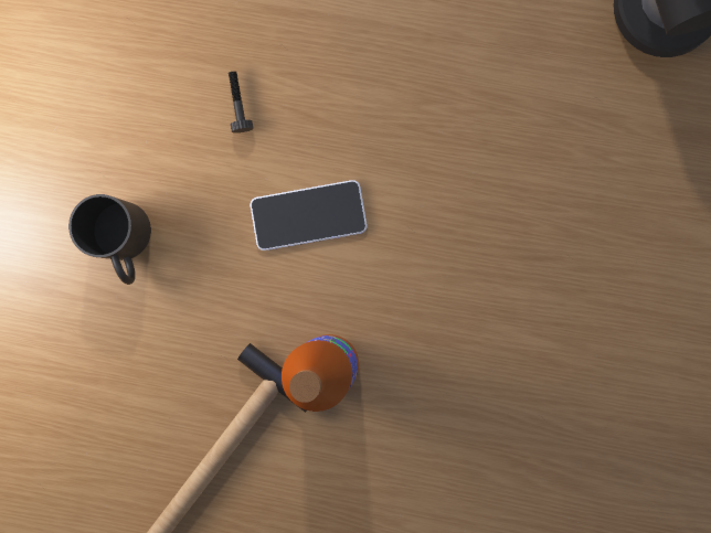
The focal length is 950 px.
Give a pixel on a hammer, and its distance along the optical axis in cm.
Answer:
(213, 456), 120.1 cm

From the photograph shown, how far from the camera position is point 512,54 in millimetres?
1220

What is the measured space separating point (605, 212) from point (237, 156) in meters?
0.480

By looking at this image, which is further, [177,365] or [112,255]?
[177,365]

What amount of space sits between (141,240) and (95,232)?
0.077 m

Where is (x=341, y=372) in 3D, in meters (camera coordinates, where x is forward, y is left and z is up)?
(1.016, 0.015, -0.113)

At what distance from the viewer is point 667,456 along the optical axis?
1.196 metres

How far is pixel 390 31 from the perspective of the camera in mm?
1230

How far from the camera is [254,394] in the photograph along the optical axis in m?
1.205

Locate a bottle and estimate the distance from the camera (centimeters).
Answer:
(320, 372), 96.7 centimeters

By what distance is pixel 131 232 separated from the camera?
115.5 centimetres

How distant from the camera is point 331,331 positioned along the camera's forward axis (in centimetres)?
122.3

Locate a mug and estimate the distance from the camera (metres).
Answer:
(109, 230), 1.238 metres

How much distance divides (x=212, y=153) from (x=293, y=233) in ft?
0.493

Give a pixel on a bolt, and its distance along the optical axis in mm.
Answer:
[239,109], 1217 mm

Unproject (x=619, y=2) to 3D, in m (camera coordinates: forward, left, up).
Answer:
(1.183, -0.332, 0.331)

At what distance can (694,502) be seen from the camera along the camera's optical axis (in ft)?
3.912

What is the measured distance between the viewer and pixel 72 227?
1.157 meters

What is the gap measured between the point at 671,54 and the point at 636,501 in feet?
1.855
